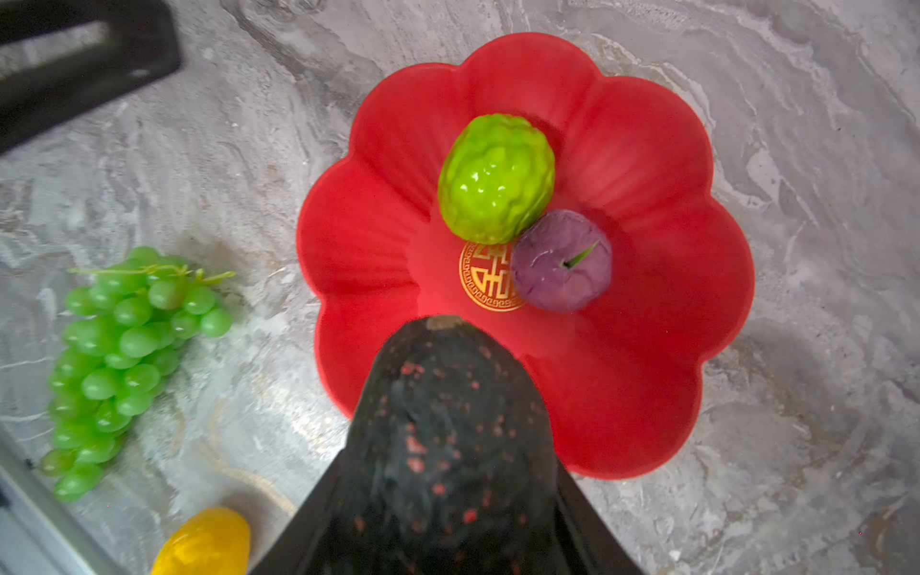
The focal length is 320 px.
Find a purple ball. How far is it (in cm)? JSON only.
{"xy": [557, 284], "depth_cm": 17.9}
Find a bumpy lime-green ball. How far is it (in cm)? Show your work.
Position in the image: (496, 182)
Endpoints: (442, 168), (552, 191)
Size in the image = √((552 - 442)² + (191 - 168)²) = 112 px
Real size ≈ 6.4 cm
Distance from the camera = focal length · real size / size in the image = 320 · 6.4 / 112 = 18.3 cm
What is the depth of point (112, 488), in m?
0.241
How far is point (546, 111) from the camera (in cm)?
21.6
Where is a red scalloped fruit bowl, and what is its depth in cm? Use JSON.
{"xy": [611, 360], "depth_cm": 20.3}
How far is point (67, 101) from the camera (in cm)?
7.5
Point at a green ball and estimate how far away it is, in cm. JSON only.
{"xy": [215, 320], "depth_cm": 22.6}
